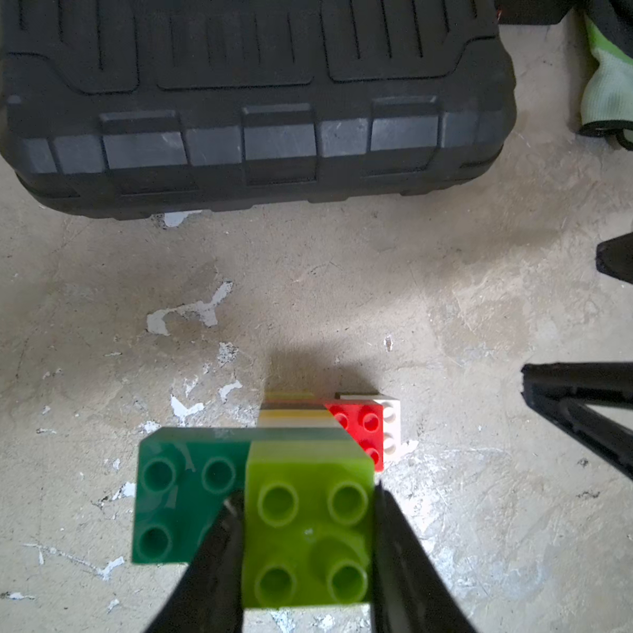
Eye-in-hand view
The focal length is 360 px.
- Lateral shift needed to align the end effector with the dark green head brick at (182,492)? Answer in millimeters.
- I'd say 37 mm left.
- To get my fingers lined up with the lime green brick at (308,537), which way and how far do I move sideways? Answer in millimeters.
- Roughly 1 mm left for the lime green brick at (308,537).
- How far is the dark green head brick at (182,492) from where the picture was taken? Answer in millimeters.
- 100 mm from the camera.
